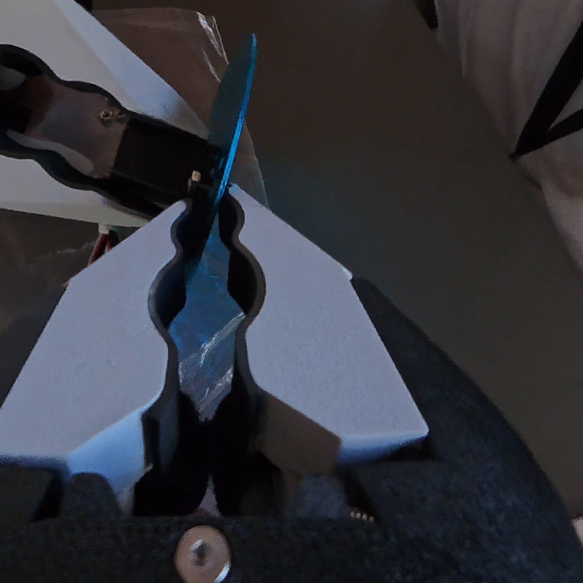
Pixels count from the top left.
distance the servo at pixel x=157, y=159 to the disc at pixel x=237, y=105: 1.3 inches.
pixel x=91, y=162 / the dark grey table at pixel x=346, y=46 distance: 7.2 inches.
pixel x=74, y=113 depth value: 9.4 inches.
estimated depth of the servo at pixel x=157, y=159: 5.6 inches.
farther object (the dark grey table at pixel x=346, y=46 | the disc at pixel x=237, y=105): The dark grey table.
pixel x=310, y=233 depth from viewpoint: 9.6 inches.
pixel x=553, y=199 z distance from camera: 12.8 inches.
